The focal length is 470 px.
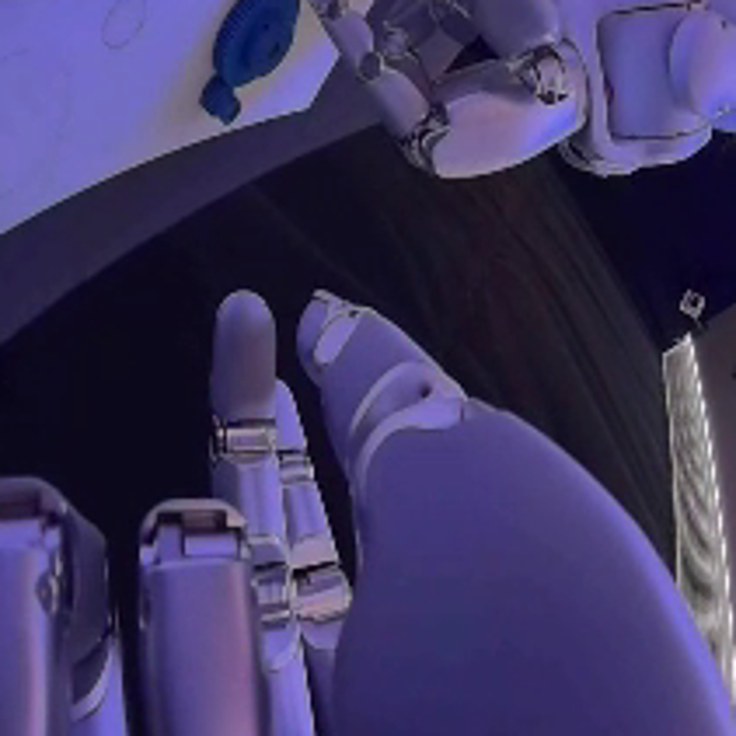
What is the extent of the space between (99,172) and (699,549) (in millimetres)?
2496

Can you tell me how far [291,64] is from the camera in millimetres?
343

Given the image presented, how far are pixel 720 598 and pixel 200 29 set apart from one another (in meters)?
2.330

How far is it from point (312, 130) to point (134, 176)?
0.829 ft

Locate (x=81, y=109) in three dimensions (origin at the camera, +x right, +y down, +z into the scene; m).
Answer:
(-0.138, -0.106, 0.199)

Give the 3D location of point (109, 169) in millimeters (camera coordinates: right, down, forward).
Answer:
(-150, -99, 251)

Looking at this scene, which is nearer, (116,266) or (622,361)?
(116,266)

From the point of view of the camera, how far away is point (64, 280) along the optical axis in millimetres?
292

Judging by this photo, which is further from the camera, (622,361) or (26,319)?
(622,361)

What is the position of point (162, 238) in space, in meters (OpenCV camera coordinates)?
(-0.174, -0.093, 0.381)

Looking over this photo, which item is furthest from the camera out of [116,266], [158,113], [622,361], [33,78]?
[622,361]

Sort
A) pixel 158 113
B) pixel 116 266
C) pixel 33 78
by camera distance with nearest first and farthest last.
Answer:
pixel 33 78 < pixel 158 113 < pixel 116 266

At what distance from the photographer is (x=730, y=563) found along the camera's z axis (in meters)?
1.654

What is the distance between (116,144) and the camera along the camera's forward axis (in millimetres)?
242

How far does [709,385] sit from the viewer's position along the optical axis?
2459 mm

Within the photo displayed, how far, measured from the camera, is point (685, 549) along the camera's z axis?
191.0 centimetres

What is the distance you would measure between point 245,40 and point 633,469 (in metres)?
2.073

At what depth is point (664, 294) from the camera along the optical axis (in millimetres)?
2902

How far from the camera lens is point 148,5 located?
187mm

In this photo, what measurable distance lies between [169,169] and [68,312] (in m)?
0.110

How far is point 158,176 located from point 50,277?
95 mm

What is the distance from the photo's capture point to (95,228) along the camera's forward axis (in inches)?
11.38
